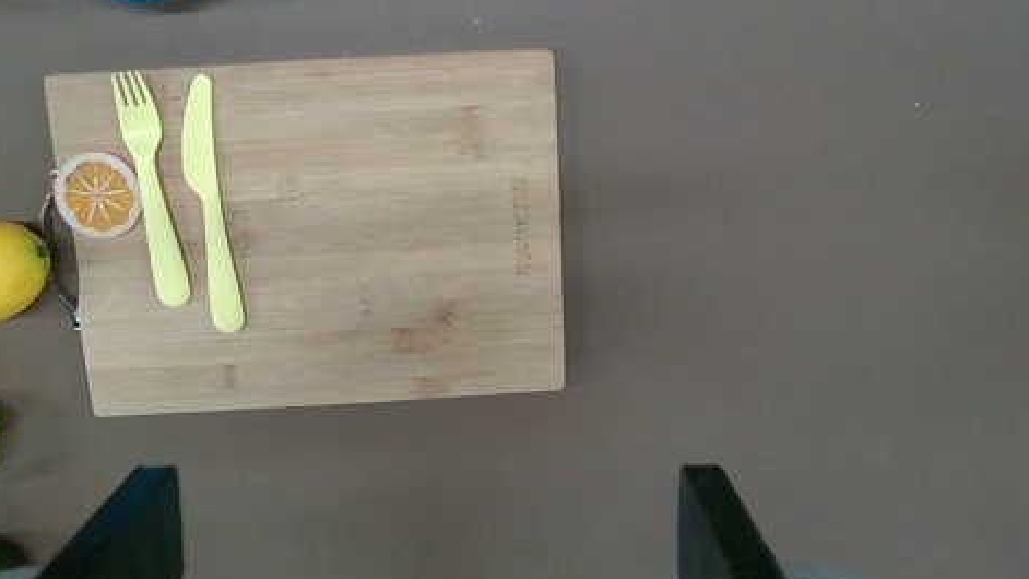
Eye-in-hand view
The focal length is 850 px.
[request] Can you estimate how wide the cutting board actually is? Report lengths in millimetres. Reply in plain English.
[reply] It measures about 324 mm.
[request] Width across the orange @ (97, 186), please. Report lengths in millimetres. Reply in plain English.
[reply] It measures about 55 mm.
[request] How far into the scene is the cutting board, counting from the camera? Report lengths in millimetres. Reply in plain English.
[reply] Around 567 mm.
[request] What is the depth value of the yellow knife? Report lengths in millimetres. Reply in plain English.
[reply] Depth: 553 mm.
